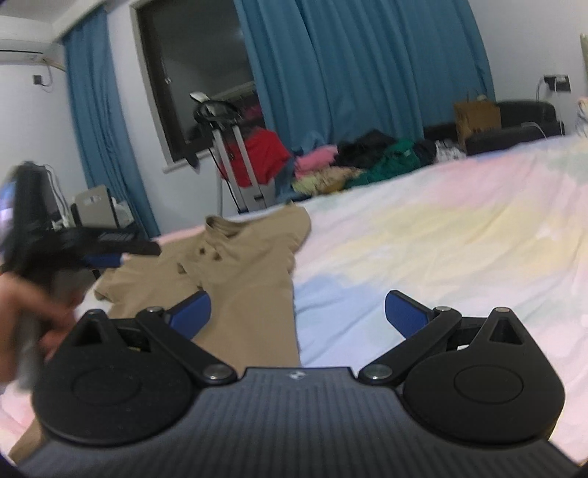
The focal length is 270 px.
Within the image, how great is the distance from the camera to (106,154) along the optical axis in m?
1.651

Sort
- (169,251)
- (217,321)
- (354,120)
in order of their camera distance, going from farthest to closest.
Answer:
(354,120)
(169,251)
(217,321)

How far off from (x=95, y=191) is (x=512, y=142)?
2.161m

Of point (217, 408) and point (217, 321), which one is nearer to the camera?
point (217, 408)

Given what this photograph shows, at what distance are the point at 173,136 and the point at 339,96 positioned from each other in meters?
1.234

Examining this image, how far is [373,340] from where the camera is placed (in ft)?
0.838

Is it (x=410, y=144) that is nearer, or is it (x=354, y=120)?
(x=410, y=144)

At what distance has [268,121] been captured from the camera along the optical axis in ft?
5.076

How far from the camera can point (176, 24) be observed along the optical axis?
4.881ft

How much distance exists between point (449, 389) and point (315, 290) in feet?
1.059

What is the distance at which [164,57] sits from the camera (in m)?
1.597

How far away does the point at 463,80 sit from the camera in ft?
4.638

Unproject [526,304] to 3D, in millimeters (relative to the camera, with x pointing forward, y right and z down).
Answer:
(208, 245, 81)

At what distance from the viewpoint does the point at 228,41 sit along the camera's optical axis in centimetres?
155.6

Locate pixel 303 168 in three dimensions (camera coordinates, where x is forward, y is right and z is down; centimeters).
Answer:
(146.6, 2.6, -32.9)

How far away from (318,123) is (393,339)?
5.047ft

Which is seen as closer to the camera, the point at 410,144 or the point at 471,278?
the point at 471,278

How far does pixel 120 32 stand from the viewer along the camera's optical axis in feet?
4.552

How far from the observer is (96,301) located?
0.494 metres

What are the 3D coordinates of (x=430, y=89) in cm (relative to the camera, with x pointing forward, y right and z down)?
(146.0, 86.1, -91.4)

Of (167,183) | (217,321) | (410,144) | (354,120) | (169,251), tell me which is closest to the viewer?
(217,321)

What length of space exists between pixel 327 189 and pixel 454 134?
102.8 cm

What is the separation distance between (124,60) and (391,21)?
1955 mm
